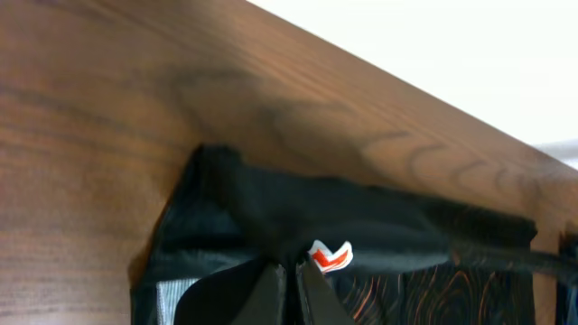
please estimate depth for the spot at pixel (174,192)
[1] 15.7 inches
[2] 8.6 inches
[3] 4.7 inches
2
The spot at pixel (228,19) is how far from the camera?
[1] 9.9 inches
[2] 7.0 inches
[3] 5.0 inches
1
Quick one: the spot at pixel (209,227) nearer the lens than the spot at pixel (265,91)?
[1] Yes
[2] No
1
